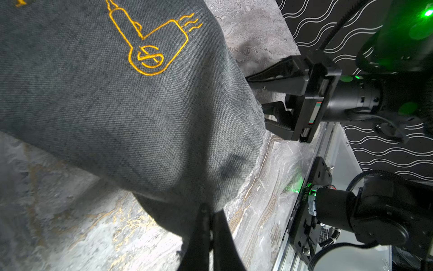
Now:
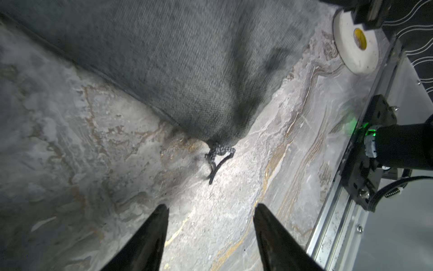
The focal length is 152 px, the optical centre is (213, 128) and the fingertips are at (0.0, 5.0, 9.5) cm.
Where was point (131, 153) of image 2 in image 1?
[78, 240]
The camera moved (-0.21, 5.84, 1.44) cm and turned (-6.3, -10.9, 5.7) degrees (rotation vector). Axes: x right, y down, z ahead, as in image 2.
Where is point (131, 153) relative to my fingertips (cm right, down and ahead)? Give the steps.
Same point in image 1: (78, 240)
Lens distortion: small
Corrected for the turn = (78, 240) rotated by (6.3, 10.9, -5.7) degrees = (138, 214)
Shift in y = 214 - 153 = 61 px
Pixels from centre = 214 - 128 = 86 px
Depth = (focal length * move down - pixels from centre * move ahead) / shift = (152 * 5.84 - 86 * 1.44) / 61 = (887.68 - 123.84) / 61 = 763.84 / 61 = 12.5 cm
Right of the camera ~ -6.7 cm
Down from the camera ~ 1.9 cm
Offset = (right, down, depth) - fingertips = (-6.7, 1.9, 12.5) - (0.0, 5.0, 9.5) = (-6.7, -3.1, 3.0) cm
Would the fingertips close on that exact spot? no
